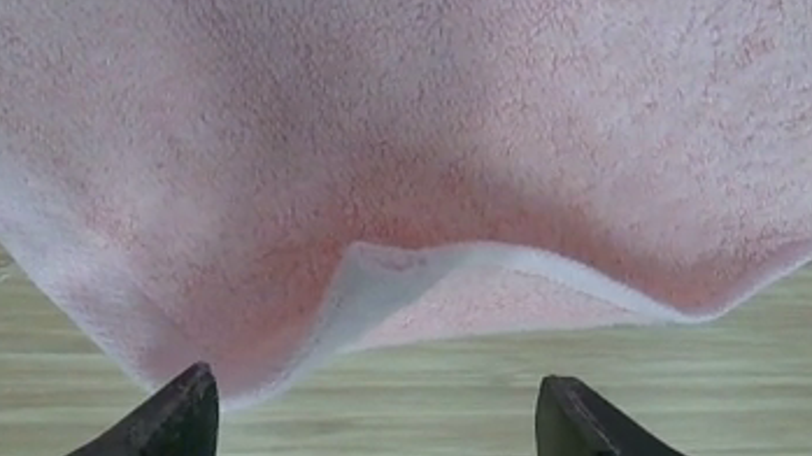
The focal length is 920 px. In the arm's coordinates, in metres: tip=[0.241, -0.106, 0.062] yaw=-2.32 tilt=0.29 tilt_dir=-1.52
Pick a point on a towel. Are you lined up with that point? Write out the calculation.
Towel: pixel (317, 36)
Spot straight below the gripper: (333, 208)
Gap right in the picture: about -0.001 m
Gap up in the picture: about 0.038 m
Picture right, in the arm's axes = (cos(yaw), sin(yaw)) = (cos(-2.32), sin(-2.32)) = (-0.681, -0.732)
Picture up, in the arm's axes = (-sin(yaw), cos(yaw)) = (0.732, -0.681)
Move = gap right * picture right + gap up * picture up = -0.001 * (-0.681, -0.732) + 0.038 * (0.732, -0.681) = (0.028, -0.025) m
New position = tip + move = (0.241, -0.106) + (0.028, -0.025) = (0.269, -0.131) m
Distance to move = sqrt(0.028^2 + (-0.025)^2) = 0.038 m
Lined up (within 0.02 m)? 0.038 >= 0.02, so no
